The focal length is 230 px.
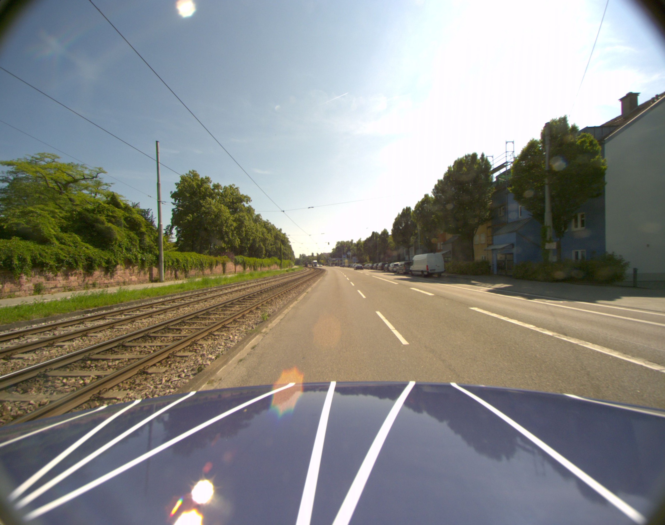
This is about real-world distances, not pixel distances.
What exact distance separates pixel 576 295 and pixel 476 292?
13.5 feet

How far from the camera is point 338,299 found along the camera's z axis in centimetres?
1059

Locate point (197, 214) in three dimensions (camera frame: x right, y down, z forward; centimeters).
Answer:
(-1939, -720, 3313)

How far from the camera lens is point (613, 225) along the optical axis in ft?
50.5

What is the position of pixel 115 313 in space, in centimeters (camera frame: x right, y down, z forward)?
(-807, 181, 864)

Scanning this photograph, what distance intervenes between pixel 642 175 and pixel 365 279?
20062 millimetres

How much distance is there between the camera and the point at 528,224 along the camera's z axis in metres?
19.6

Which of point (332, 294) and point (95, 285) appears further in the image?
point (95, 285)

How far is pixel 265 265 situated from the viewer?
54062 millimetres

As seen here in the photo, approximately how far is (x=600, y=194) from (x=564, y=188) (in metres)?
2.08

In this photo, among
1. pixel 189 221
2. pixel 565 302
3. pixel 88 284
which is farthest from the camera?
pixel 189 221

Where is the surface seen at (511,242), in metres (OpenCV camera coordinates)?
(15.66, -1.95, 20.56)

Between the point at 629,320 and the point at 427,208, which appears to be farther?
the point at 427,208

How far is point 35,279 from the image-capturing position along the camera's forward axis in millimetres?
11304

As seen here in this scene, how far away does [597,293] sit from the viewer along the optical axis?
1139cm

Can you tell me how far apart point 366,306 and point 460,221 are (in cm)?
2139

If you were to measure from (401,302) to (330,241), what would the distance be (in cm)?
3847

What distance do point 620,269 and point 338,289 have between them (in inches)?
703

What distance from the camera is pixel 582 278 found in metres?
15.1

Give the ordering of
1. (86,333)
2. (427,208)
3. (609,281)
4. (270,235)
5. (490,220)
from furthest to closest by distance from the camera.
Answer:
(270,235)
(427,208)
(490,220)
(609,281)
(86,333)

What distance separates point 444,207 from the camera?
2597 centimetres

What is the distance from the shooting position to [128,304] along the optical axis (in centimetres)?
953

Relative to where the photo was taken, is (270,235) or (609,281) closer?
(609,281)
